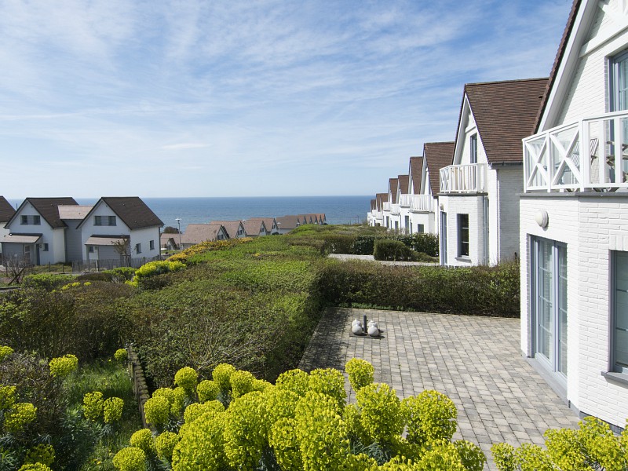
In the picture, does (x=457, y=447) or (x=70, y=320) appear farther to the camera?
(x=70, y=320)

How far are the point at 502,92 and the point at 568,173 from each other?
11240 millimetres

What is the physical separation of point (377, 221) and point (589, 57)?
182 ft

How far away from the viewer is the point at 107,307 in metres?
9.85

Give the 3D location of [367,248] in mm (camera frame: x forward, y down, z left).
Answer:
(31203, 952, -3951)

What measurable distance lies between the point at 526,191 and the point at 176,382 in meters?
7.68

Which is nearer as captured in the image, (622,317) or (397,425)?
(397,425)

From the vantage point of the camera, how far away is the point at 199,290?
10977mm

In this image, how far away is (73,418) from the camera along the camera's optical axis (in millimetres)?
5004

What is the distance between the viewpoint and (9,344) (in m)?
7.75

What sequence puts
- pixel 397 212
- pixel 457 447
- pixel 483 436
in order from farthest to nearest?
pixel 397 212 > pixel 483 436 > pixel 457 447

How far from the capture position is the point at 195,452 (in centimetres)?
312

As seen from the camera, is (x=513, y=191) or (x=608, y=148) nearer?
(x=608, y=148)

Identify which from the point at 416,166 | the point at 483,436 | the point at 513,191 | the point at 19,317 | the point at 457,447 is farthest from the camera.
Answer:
the point at 416,166

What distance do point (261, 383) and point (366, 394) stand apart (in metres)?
1.40

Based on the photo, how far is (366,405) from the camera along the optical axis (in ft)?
10.9

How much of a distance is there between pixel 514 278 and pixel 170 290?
33.2 feet

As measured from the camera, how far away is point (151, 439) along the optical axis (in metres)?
4.16

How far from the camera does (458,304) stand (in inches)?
543

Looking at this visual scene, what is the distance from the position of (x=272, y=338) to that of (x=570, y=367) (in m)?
5.00

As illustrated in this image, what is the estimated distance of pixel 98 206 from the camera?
152ft

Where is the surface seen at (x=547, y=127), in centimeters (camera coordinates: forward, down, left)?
(1002, -255, -551)

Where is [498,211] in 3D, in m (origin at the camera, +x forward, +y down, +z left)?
(15.78, -0.89, -6.87)
